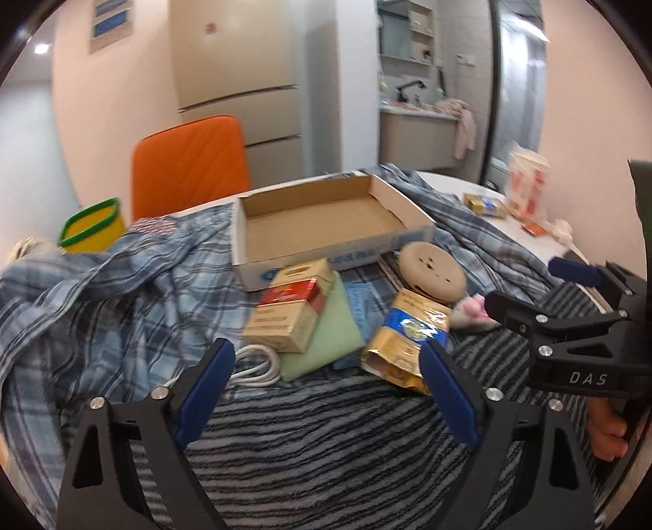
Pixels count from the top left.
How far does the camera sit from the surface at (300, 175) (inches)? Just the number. 45.8
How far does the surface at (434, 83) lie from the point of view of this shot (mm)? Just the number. 1531
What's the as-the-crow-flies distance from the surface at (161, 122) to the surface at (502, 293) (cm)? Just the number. 168.1
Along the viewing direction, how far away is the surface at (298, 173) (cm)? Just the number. 115.1
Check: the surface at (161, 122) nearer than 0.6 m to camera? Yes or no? No
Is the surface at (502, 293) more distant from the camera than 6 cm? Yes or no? Yes
